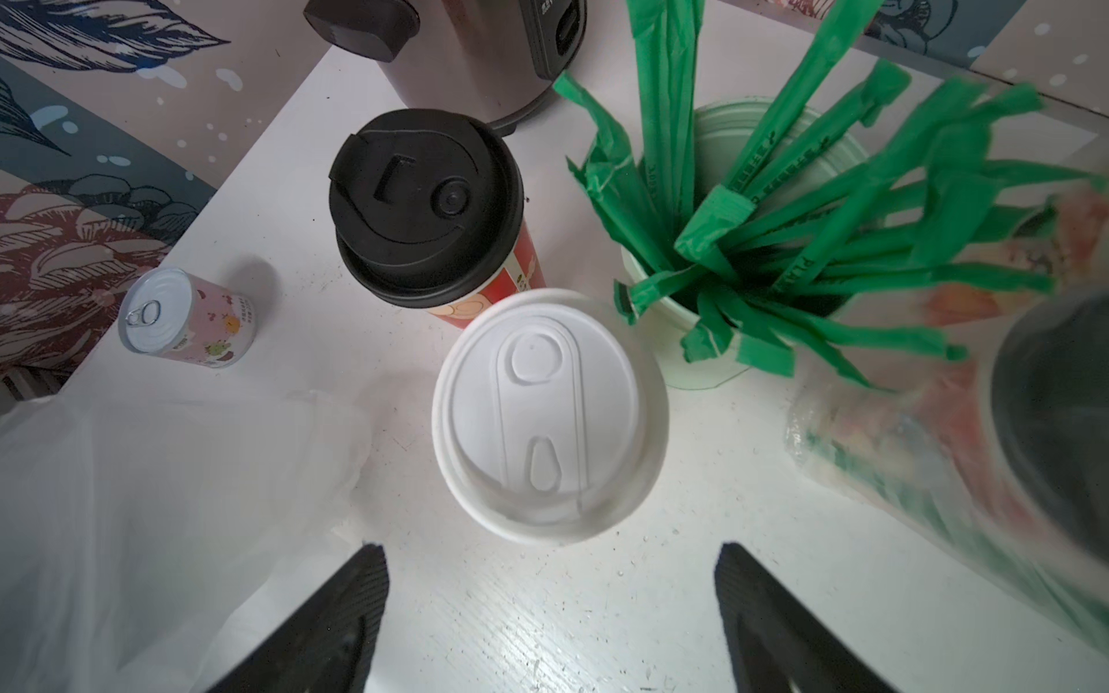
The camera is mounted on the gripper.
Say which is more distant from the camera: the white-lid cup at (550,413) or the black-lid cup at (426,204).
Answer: The black-lid cup is more distant.
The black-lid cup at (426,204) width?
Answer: Just about 8.1 cm.
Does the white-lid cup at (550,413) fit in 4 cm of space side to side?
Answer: No.
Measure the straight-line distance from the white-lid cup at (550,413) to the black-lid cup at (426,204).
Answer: roughly 9.6 cm
